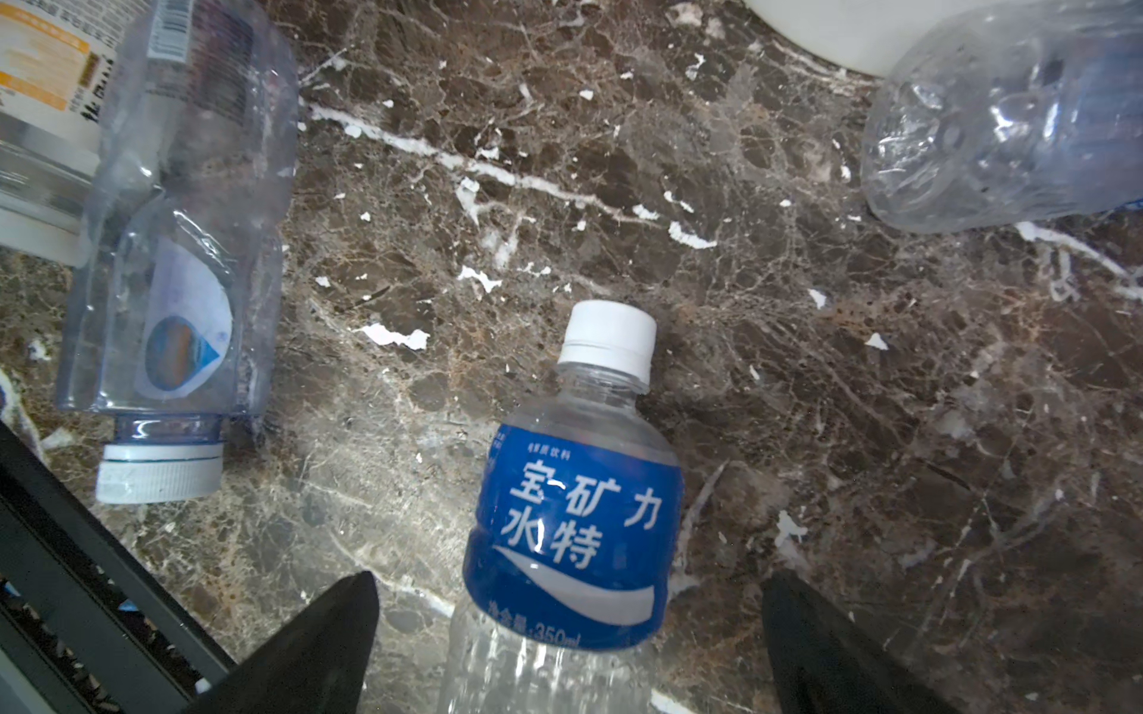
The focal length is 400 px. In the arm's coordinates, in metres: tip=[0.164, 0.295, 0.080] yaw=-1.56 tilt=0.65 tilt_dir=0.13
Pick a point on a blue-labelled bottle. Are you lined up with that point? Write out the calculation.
Blue-labelled bottle: pixel (176, 286)
Going straight down, the gripper lands at: (563, 592)
Error right in the picture ≈ -0.134 m
Error up in the picture ≈ 0.084 m
Picture right, in the arm's axes = (cos(yaw), sin(yaw)) = (cos(-1.56), sin(-1.56)) = (0.011, -1.000)
Picture up, in the arm's axes = (-sin(yaw), cos(yaw)) = (1.000, 0.011)
Move = error right × picture right + error up × picture up = -0.134 × (0.011, -1.000) + 0.084 × (1.000, 0.011) = (0.083, 0.135) m
Target = tip + move = (0.164, 0.295) + (0.083, 0.135) = (0.247, 0.430) m
Distance to move = √(0.083² + 0.135²) = 0.158 m
Lined up (within 0.02 m)? 0.158 ≥ 0.02, so no
